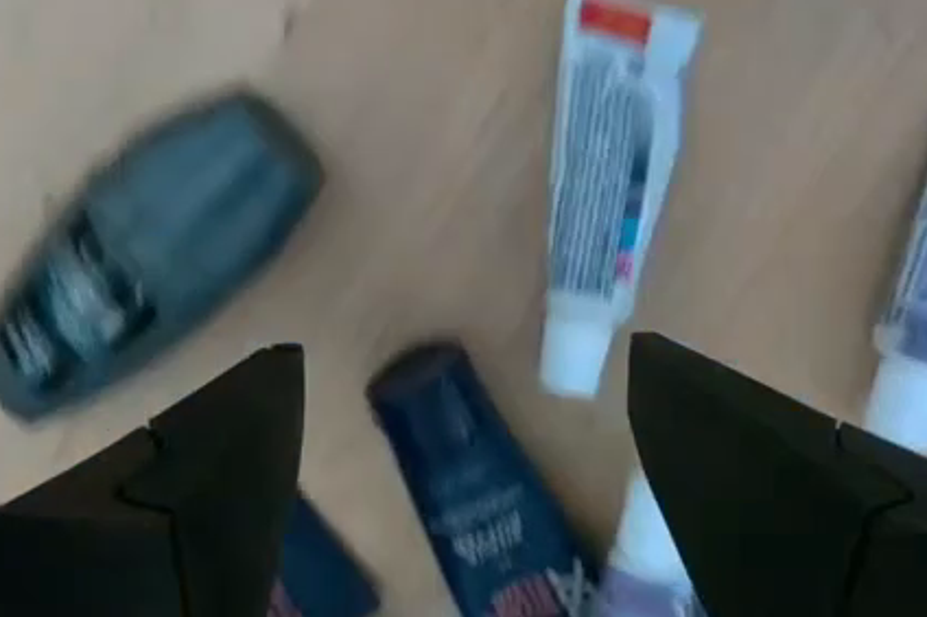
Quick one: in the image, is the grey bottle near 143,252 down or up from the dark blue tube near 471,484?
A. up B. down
A
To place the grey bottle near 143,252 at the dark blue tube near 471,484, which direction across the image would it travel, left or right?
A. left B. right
B
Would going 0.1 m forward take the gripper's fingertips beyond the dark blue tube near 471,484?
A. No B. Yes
B
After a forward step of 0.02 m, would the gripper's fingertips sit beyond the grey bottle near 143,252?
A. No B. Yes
A
